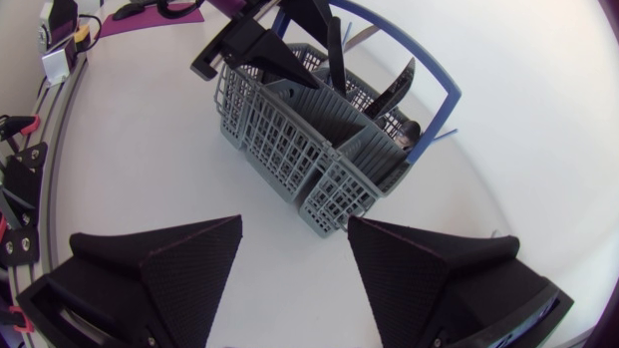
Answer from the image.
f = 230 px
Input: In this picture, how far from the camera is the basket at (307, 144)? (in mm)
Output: Around 210 millimetres.
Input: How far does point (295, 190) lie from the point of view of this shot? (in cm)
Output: It's roughly 25.6 centimetres from the lens.
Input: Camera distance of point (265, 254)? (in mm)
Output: 233 millimetres, roughly.
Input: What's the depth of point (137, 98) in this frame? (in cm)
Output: Roughly 27.9 centimetres from the viewpoint.
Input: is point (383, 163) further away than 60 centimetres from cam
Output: No
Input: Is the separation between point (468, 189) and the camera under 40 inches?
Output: Yes
